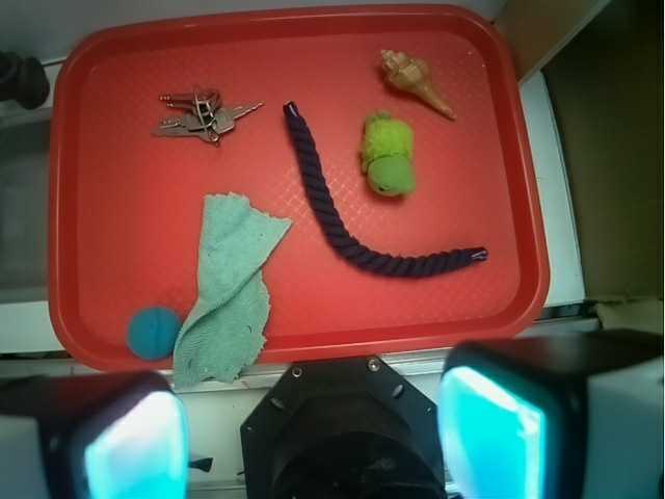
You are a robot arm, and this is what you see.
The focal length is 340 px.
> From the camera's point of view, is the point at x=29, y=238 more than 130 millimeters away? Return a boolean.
True
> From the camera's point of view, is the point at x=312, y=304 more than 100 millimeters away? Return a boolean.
True
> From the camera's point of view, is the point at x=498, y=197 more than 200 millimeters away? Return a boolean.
True
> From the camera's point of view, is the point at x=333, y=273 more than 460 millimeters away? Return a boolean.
False
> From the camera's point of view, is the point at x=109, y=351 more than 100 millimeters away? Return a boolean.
True
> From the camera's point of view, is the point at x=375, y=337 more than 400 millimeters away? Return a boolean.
False
